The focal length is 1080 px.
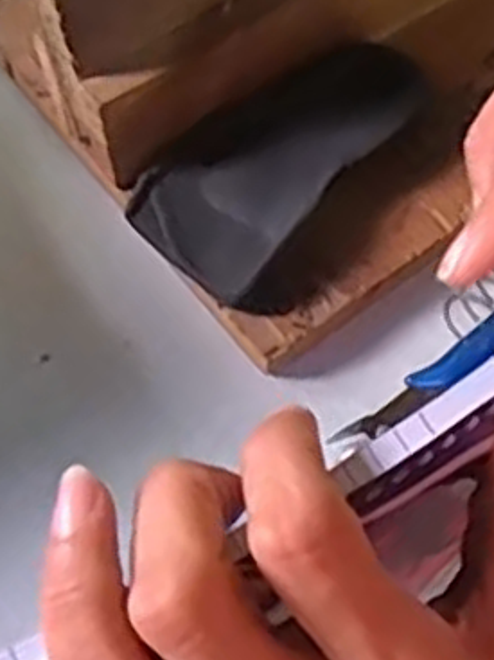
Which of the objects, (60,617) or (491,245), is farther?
(491,245)

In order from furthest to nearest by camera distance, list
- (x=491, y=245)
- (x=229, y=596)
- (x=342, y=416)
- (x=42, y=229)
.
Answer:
(x=42, y=229) > (x=342, y=416) > (x=491, y=245) > (x=229, y=596)

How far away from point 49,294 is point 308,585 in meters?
0.225

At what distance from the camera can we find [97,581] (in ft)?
0.663

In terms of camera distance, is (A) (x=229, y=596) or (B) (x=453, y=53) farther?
(B) (x=453, y=53)

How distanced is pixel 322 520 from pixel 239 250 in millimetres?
188

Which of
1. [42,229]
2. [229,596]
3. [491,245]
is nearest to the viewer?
[229,596]

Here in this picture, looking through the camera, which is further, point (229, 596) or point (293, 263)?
point (293, 263)

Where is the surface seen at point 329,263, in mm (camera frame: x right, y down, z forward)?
(30, -24, 385)

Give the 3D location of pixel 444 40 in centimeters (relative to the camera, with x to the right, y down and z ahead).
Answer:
(7.9, -11.5, 41.8)

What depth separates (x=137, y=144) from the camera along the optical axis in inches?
14.85

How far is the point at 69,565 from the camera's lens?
20.4 centimetres

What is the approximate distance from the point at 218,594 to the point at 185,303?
8.14 inches

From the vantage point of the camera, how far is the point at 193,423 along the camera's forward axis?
378 mm

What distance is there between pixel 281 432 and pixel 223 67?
20.1cm

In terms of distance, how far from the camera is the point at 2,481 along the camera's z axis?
1.205 feet

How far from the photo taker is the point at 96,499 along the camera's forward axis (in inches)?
8.29

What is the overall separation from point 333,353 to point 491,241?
0.167 meters

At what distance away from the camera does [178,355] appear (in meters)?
0.389

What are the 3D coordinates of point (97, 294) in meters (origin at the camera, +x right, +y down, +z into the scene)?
(-0.054, -0.014, 0.400)

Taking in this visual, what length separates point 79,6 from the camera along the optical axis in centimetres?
33.9

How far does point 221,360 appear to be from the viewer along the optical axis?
387mm

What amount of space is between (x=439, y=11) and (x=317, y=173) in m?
0.101
